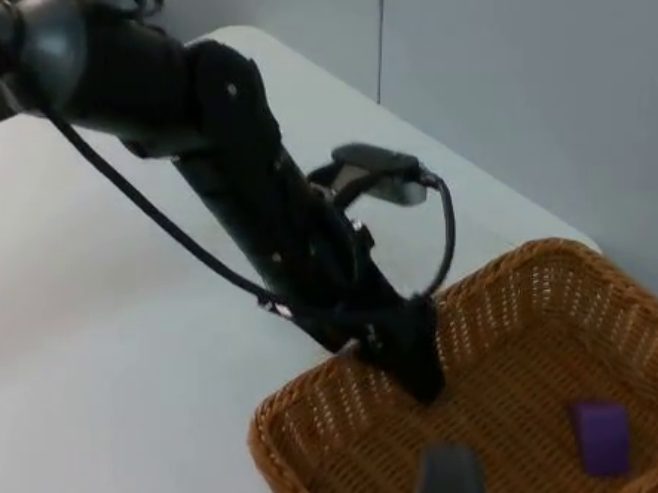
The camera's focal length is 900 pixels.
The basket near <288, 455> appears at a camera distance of 58.6 centimeters.
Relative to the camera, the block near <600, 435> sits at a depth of 61.5 centimeters.
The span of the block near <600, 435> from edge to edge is 3.6 centimeters.
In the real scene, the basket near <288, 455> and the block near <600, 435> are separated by 21.1 centimeters, point to point.
